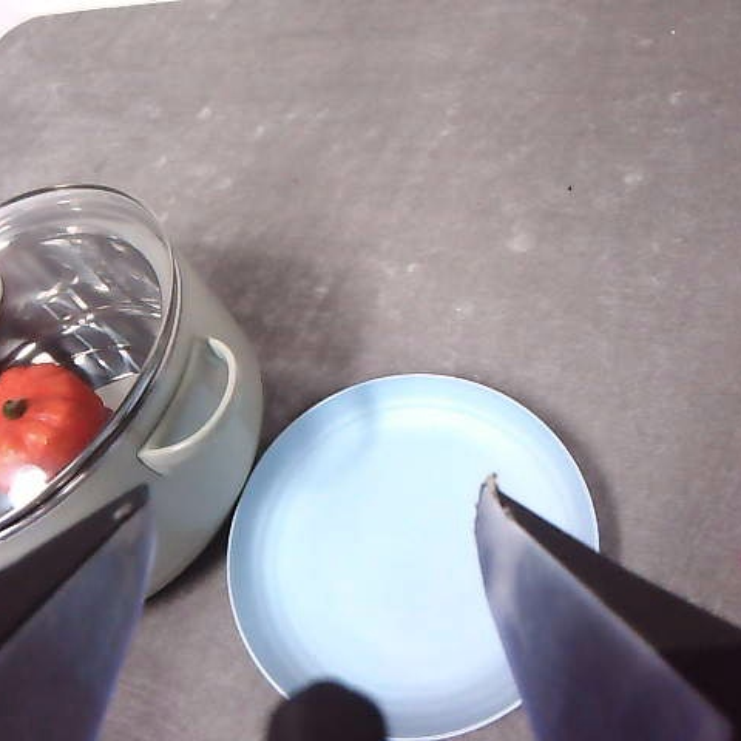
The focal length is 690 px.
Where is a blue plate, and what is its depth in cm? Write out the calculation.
Position in the image: (412, 531)
Endpoints: (340, 679), (487, 387)
Size in pixels = sqrt((487 - 340)^2 + (679 - 387)^2) = 327 px
True size: about 17.8 cm
Distance from the camera = focal length * true size / size in pixels = 690 * 17.8 / 327 = 37.6 cm
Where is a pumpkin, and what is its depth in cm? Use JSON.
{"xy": [33, 419], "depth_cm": 39.6}
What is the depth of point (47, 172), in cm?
73.2
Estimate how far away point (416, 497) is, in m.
0.404
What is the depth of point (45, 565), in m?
0.094
